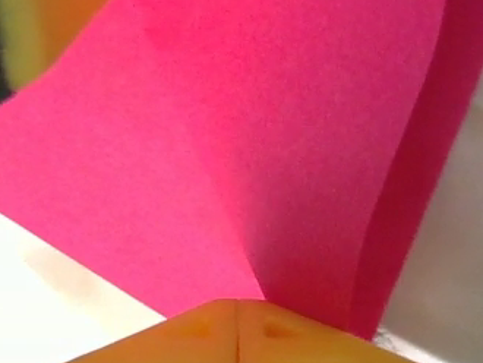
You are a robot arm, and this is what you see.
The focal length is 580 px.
jaw alignment to the pink sheet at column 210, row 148 - Left 0.5 centimeters, up 2.3 centimeters.
camera depth of the pink sheet - 10.0 centimeters.
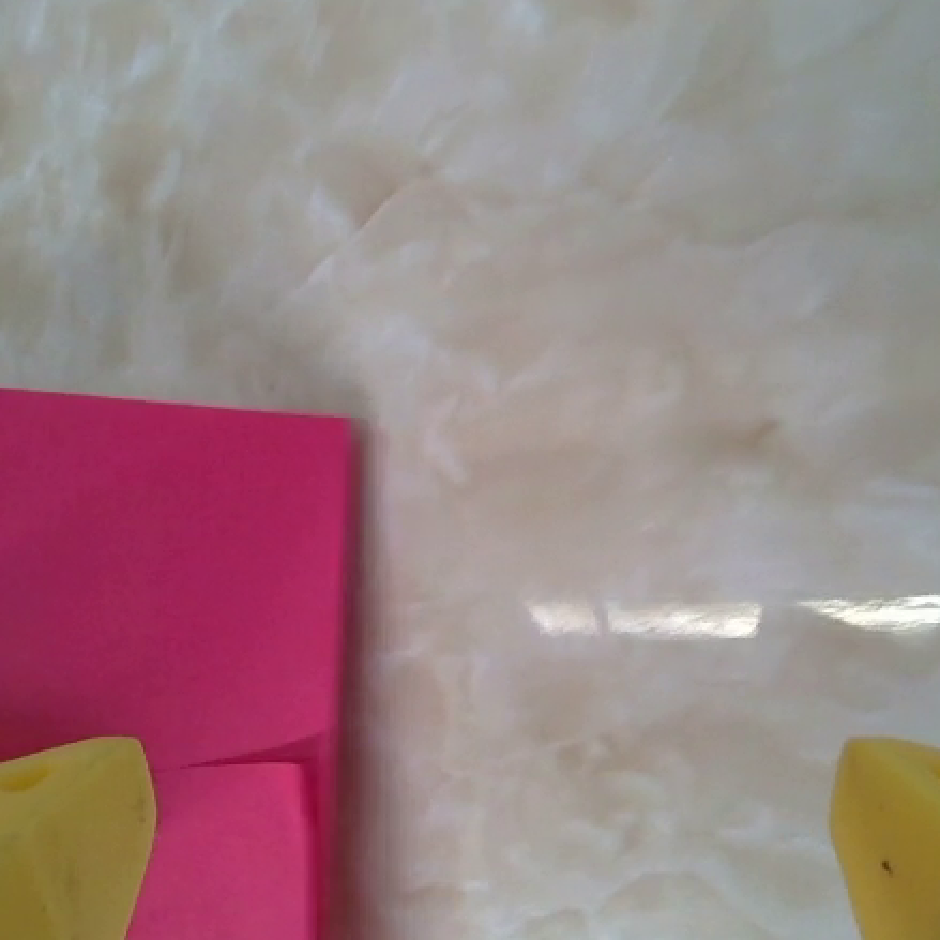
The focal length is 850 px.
camera depth of the paper at column 157, row 549 - 20.3 centimeters.
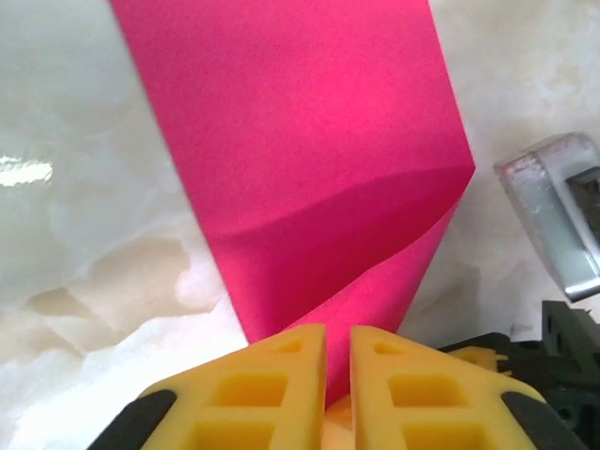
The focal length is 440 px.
camera depth of the pink sheet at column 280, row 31 - 13.0 centimeters.
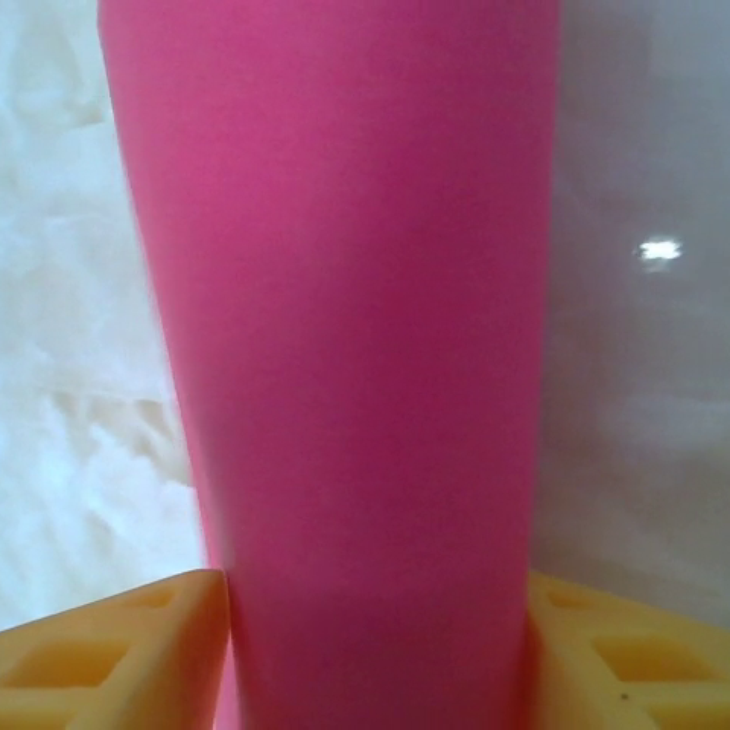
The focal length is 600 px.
camera depth of the pink paper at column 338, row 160 - 6.0 centimeters.
